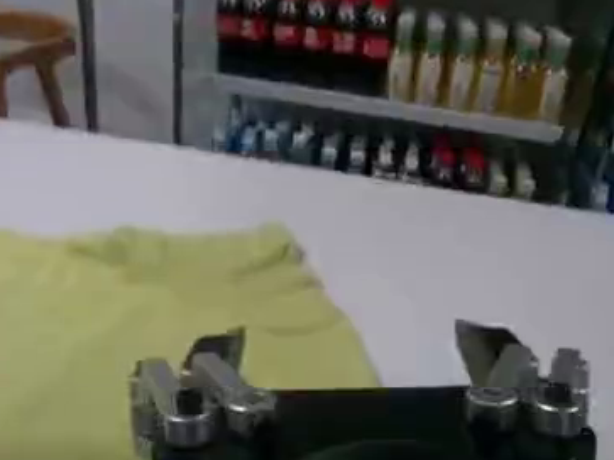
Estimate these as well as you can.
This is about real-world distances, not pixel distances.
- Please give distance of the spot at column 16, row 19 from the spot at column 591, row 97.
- Close to 172.0 centimeters.
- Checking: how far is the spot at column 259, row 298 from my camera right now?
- The depth is 42.7 centimeters.
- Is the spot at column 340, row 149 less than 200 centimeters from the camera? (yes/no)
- yes
